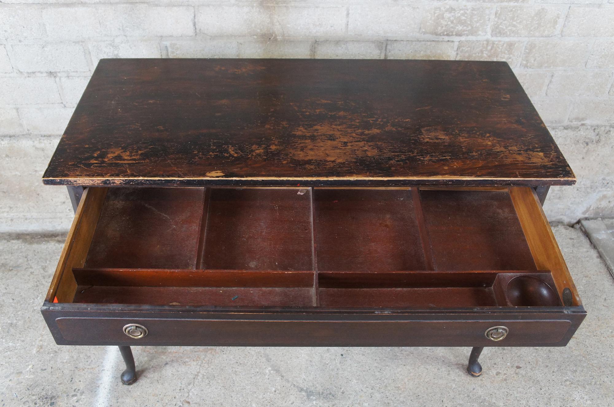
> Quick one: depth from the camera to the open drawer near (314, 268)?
136 cm or so.
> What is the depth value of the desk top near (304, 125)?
It's about 138 cm away.
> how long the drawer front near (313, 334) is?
Probably 95 cm.
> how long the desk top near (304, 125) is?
Around 94 cm, longest side.
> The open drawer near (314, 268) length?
101 cm, roughly.
